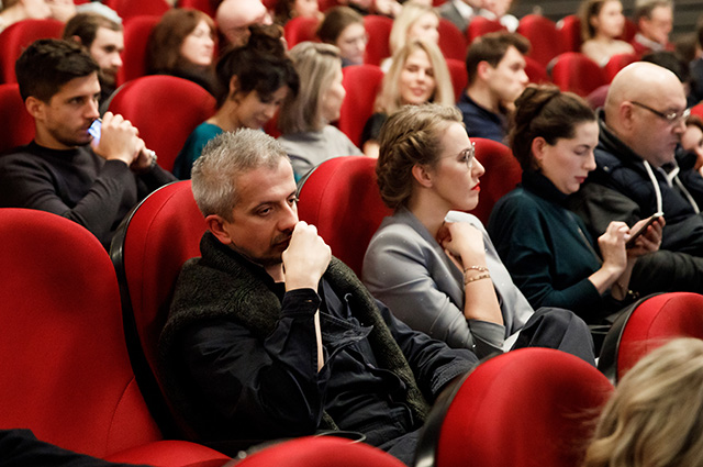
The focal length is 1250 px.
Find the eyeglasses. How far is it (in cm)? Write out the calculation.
Position in the image: (667, 115)
Edges: (633, 103), (687, 118)
Size in pixels = √((687 − 633)² + (118 − 103)²) = 56 px
True size ≈ 13.8 cm
Distance = focal length × true size ÷ size in pixels = 1250 × 13.8 ÷ 56 = 308.0 cm
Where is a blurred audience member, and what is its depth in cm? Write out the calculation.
Position in the image: (244, 91)
Edges: (178, 177), (282, 43)
Size in pixels = √((282 − 178)² + (177 − 43)²) = 170 px
True size ≈ 43.3 cm
Distance = focal length × true size ÷ size in pixels = 1250 × 43.3 ÷ 170 = 318.4 cm
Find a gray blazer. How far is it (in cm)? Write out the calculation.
Position in the image: (438, 285)
Edges: (370, 243), (513, 333)
Size in pixels = √((513 − 370)² + (333 − 243)²) = 169 px
True size ≈ 33.3 cm
Distance = focal length × true size ÷ size in pixels = 1250 × 33.3 ÷ 169 = 246.3 cm
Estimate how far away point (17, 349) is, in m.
1.99
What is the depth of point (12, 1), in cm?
392.7
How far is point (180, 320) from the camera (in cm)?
202.0
